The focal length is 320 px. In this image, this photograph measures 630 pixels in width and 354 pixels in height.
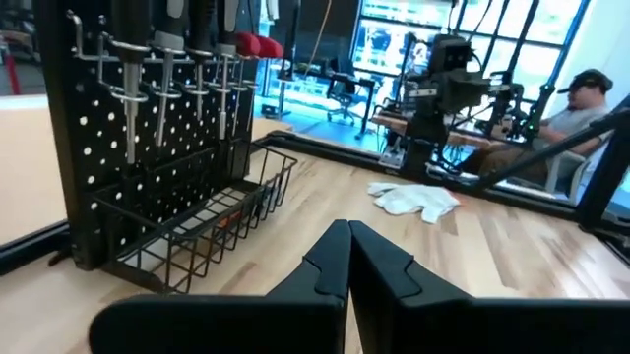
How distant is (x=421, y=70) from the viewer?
1.712ft

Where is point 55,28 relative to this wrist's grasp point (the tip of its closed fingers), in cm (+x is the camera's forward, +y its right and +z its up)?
(9.6, -18.1, 11.8)

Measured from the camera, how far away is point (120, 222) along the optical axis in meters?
0.280

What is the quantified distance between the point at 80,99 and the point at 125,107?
0.110 feet

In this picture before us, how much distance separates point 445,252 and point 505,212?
0.207 meters

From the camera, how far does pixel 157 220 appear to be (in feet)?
1.092

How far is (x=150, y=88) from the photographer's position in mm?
269

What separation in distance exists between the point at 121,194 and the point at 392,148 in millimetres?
464

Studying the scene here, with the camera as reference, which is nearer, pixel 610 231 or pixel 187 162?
pixel 187 162

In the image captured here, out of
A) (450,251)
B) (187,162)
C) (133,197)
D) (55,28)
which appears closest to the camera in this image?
(55,28)

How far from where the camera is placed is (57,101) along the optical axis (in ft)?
0.733

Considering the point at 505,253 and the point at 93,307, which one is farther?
the point at 505,253

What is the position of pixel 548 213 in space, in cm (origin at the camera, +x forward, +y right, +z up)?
(55.1, 40.3, -5.9)

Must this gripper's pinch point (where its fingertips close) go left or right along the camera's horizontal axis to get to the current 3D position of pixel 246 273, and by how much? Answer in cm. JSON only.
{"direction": "left", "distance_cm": 8.1}

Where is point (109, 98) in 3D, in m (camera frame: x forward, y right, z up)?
(0.251, -0.166, 0.065)

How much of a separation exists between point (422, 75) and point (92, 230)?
495 mm

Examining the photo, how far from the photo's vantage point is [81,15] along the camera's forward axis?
0.215 m

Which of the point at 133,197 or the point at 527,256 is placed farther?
the point at 527,256

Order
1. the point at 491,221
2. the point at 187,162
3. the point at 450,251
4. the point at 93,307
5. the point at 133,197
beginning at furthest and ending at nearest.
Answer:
the point at 491,221
the point at 450,251
the point at 187,162
the point at 133,197
the point at 93,307

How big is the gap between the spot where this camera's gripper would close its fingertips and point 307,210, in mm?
336

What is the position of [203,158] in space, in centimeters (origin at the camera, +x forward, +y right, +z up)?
(38.3, -13.8, 2.6)

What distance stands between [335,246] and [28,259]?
341 mm

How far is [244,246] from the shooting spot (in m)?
0.354

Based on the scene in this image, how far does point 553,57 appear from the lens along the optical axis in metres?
2.895

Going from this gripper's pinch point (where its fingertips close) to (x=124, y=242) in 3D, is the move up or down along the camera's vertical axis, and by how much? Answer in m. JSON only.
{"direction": "down", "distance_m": 0.039}

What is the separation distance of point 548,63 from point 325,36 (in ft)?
7.086

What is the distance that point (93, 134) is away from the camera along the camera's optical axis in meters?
0.246
